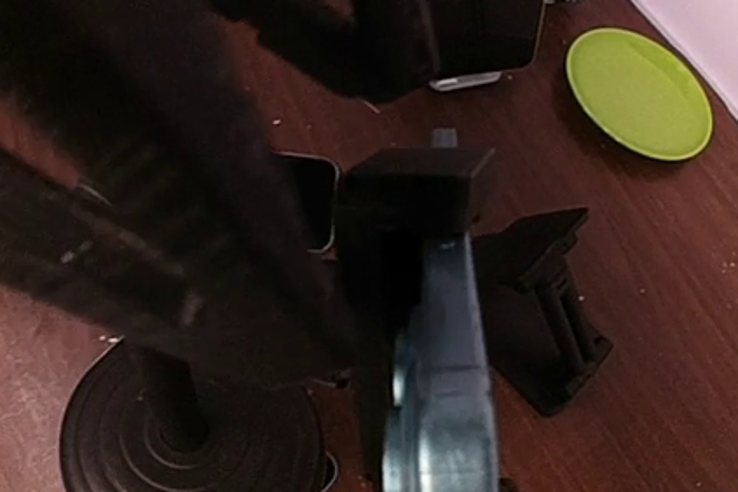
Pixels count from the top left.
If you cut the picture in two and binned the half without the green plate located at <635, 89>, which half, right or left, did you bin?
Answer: left
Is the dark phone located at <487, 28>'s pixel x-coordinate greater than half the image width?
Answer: yes
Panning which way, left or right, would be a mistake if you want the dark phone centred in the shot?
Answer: left
